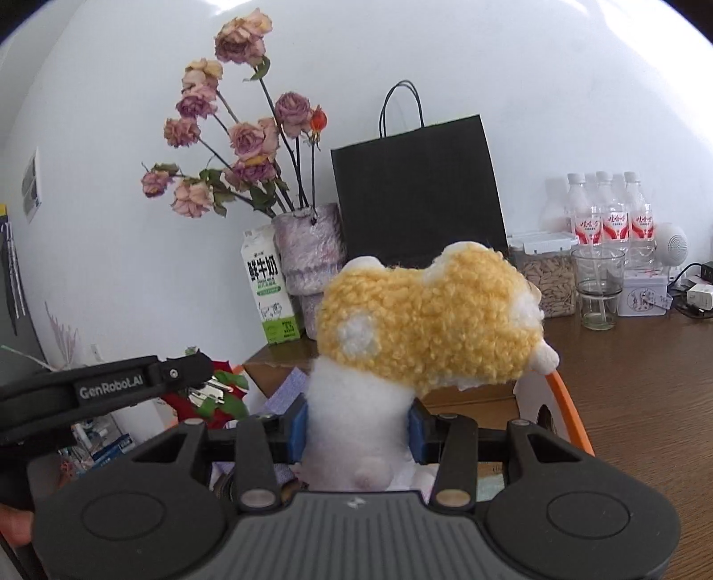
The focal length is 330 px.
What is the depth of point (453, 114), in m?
0.497
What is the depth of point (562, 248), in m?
0.420
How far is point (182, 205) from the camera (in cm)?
47.3
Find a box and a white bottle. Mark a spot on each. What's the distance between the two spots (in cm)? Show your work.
Box: at (278, 308), depth ≈ 64.8 cm
White bottle: at (583, 212), depth ≈ 44.4 cm
Offset in the image plane ≈ 56.2 cm
Depth offset = 64.8 − 44.4 = 20.4 cm
Distance = √(offset in the image plane² + depth offset²) = √(56.2² + 20.4²) = 59.8 cm
